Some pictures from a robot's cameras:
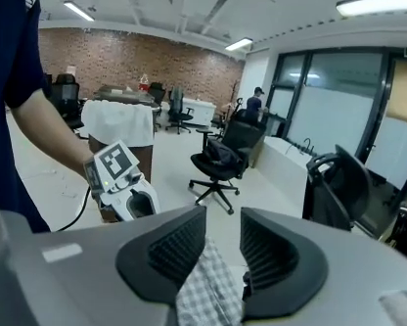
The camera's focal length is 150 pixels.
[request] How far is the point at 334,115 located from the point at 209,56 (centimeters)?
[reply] 379 centimetres.
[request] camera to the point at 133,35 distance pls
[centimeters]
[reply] 308 centimetres.
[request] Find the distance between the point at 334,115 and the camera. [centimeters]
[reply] 179 centimetres.
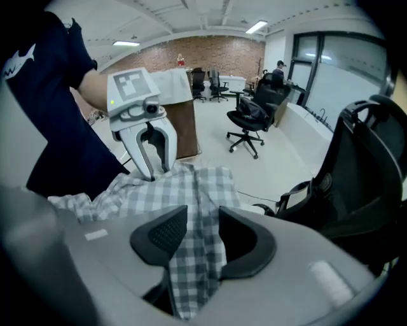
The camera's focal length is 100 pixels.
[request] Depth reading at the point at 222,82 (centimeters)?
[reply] 294 centimetres.
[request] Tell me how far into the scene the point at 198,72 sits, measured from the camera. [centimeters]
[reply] 252 centimetres.
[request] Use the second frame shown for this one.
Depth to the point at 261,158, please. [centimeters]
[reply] 134 centimetres.
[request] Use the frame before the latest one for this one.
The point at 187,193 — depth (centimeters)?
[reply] 186 centimetres.
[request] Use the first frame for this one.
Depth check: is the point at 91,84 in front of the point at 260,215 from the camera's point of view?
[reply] Nope.
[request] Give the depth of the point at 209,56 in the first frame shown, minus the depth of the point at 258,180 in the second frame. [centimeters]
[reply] 264 centimetres.
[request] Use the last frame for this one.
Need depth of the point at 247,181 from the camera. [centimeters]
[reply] 112 centimetres.
